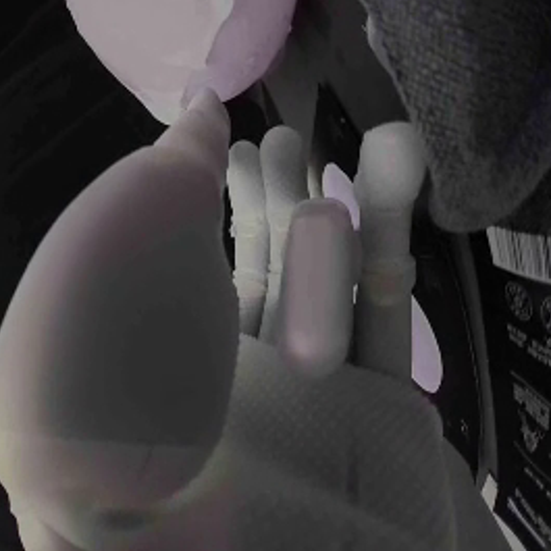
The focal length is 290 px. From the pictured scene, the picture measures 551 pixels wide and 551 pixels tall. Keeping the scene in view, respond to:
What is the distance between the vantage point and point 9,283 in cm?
61.0

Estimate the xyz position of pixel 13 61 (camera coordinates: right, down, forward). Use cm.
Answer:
(-112.9, -72.3, 70.2)

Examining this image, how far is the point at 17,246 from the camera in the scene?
0.625m

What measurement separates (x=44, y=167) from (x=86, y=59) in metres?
0.348

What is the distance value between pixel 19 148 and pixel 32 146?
76 millimetres

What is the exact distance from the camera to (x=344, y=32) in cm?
14.9

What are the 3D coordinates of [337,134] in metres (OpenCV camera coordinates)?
(0.052, -0.086, 0.210)

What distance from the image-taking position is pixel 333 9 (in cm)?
14.4

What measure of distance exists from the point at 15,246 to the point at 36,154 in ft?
0.867

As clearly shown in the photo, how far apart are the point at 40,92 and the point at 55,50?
0.162m

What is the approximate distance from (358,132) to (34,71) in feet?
4.069

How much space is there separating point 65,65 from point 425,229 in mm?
1141

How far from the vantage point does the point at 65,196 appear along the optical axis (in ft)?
2.096

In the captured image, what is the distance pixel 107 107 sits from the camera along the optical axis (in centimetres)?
66.6

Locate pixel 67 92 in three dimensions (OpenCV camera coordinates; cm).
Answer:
(-69.1, -48.2, 67.9)

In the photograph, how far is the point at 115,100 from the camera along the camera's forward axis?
667mm

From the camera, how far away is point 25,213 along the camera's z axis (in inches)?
25.17

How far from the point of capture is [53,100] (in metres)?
0.678
